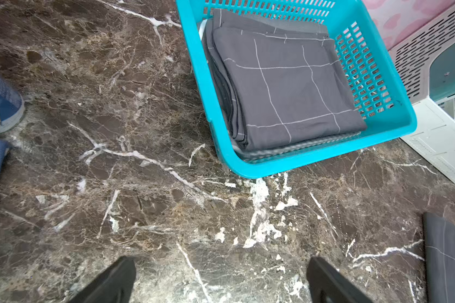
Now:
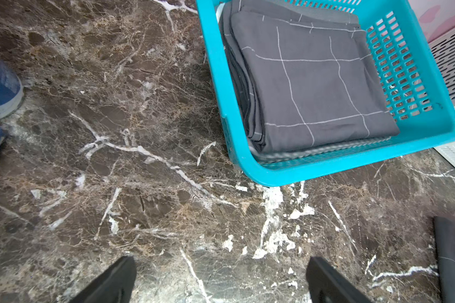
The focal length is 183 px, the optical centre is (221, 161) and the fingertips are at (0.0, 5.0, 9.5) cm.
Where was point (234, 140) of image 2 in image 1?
[219, 140]
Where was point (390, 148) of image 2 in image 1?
[359, 141]
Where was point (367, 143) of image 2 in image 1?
[340, 138]
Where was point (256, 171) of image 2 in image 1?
[239, 165]
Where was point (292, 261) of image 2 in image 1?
[279, 248]
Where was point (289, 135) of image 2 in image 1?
[268, 134]
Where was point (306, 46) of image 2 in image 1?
[281, 55]
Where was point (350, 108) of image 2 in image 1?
[323, 108]
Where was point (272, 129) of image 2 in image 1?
[253, 129]
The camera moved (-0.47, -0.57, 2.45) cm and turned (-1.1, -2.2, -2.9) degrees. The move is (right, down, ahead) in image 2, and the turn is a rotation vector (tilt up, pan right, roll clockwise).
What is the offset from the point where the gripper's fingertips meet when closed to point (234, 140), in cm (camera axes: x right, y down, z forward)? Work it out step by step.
In image 1: (219, 140)
Lens distortion: small
Without the rotation = (219, 140) rotated by (1.1, 2.2, 2.9) degrees = (227, 137)
Disparity in x = 227 − 234 = -7 px, too small to triangulate
Estimated depth ≈ 14.8 cm
Right of the camera = (x − centre x) × depth / focal length = (234 − 221) × 14.8 / 183 = 1.1 cm
Down from the camera = (y − centre y) × depth / focal length = (140 − 161) × 14.8 / 183 = -1.7 cm
From the fingertips = (right, down, depth) − fingertips = (1.1, -1.7, 14.8) − (0.0, 5.0, 9.5) = (1.1, -6.7, 5.3) cm
Would closing now pinch that exact spot? no
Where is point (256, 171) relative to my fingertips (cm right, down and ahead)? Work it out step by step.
In image 1: (239, 165)
Lens distortion: small
Without the rotation = (239, 165) rotated by (1.1, 2.2, 2.9) degrees = (246, 163)
Disparity in x = 246 − 256 = -10 px
Pixels from centre = 246 − 221 = 25 px
Depth = (focal length × move right − pixels from centre × move ahead) / disparity = (183 × (-0.47) − 25 × 2.45) / (-10) = (-86.01 − 61.25) / (-10) = -147.26 / (-10) = 14.7 cm
Right of the camera ≈ 2.7 cm
Down from the camera ≈ 0.7 cm
From the fingertips = (right, down, depth) − fingertips = (2.7, 0.7, 14.7) − (0.0, 5.0, 9.5) = (2.7, -4.3, 5.2) cm
Would closing now pinch that exact spot? no
